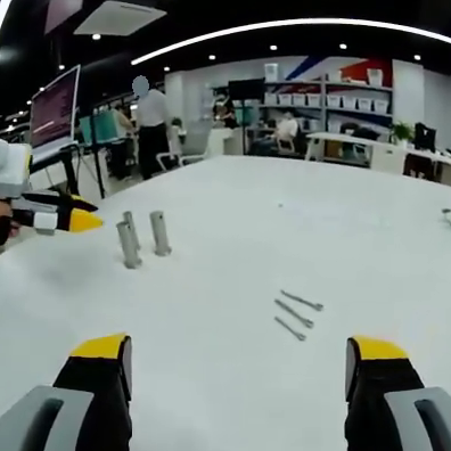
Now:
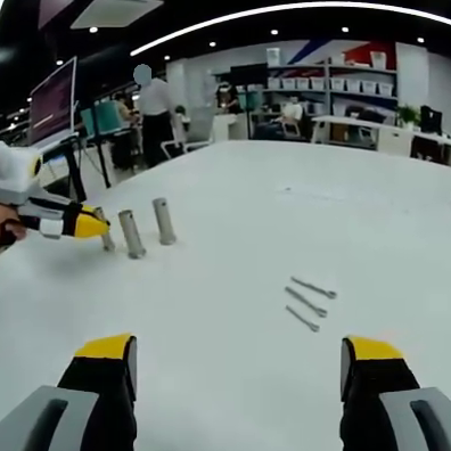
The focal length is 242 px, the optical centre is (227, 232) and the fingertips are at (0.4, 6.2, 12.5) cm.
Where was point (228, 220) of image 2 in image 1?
[221, 234]
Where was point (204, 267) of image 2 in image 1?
[197, 278]
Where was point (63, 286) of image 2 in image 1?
[59, 291]
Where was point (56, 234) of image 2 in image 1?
[50, 228]
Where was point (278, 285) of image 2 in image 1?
[268, 297]
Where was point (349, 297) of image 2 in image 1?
[335, 310]
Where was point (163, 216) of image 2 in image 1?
[159, 229]
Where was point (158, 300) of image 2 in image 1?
[153, 307]
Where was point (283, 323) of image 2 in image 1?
[271, 333]
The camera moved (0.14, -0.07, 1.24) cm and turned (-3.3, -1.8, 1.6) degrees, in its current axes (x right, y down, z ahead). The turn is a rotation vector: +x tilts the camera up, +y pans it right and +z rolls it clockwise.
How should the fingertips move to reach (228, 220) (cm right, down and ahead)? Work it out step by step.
In image 1: (221, 234)
Lens distortion: small
Corrected for the turn = (221, 234) rotated by (3.3, 1.8, -1.6) degrees = (228, 220)
Shift in x = 228 − 228 = 0 px, too small to triangulate
Depth by eye ≈ 38.3 cm
Right of the camera = (x − centre x) × depth / focal length = (228 − 227) × 38.3 / 242 = 0.2 cm
Down from the camera = (y − centre y) × depth / focal length = (220 − 232) × 38.3 / 242 = -1.9 cm
From the fingertips = (right, down, depth) − fingertips = (0.2, -1.9, 38.3) − (0.4, 6.2, 12.5) = (-0.2, -8.1, 25.8) cm
Between the fingers? no
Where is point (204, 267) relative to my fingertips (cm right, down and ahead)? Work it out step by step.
In image 1: (197, 278)
Lens distortion: small
Corrected for the turn = (197, 278) rotated by (3.3, 1.8, -1.6) degrees = (206, 264)
Shift in y = 264 − 267 = -3 px, too small to triangulate
Depth by eye ≈ 28.3 cm
Right of the camera = (x − centre x) × depth / focal length = (204 − 227) × 28.3 / 242 = -2.7 cm
Down from the camera = (y − centre y) × depth / focal length = (267 − 232) × 28.3 / 242 = 4.1 cm
From the fingertips = (right, down, depth) − fingertips = (-2.7, 4.1, 28.3) − (0.4, 6.2, 12.5) = (-3.1, -2.1, 15.8) cm
Between the fingers? no
